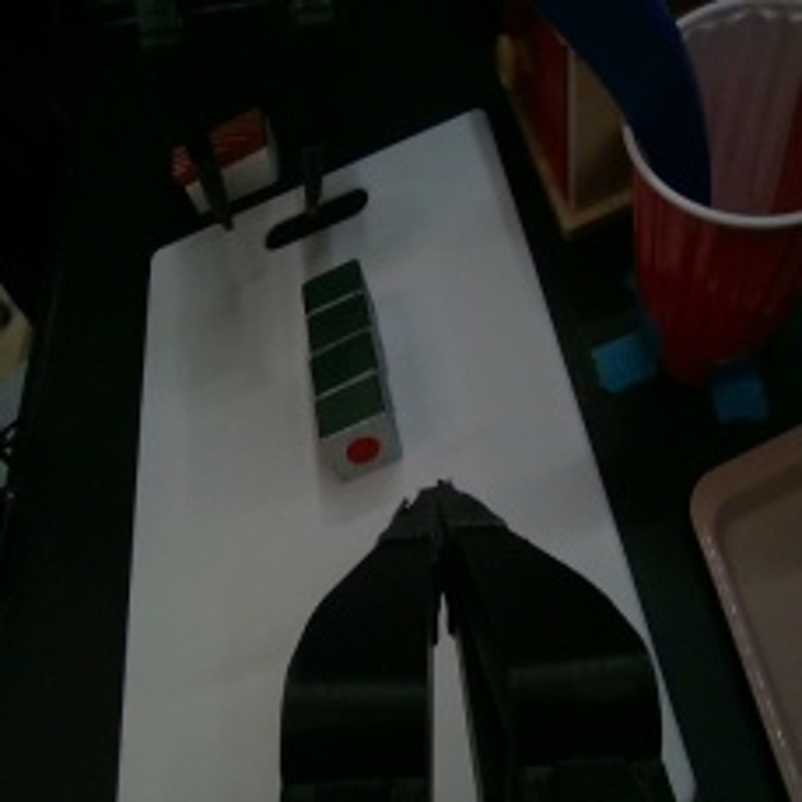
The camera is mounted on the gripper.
Query: Give your best guess for how wide the sushi roll is. (in mm) Number only.
Result: 38
Query: How far away does the sushi roll sit from the point where this was shot, in mm? Number only.
Result: 285
